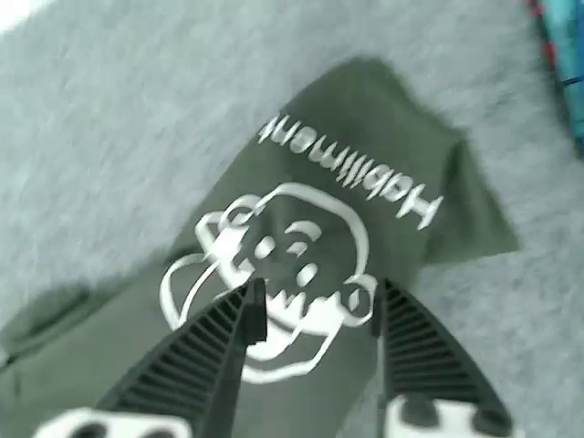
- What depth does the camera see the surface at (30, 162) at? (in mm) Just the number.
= 240
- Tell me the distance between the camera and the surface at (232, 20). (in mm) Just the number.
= 231
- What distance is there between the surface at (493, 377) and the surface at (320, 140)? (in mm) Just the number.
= 168
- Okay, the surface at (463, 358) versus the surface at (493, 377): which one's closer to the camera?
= surface at (463, 358)
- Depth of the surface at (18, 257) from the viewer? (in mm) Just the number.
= 243
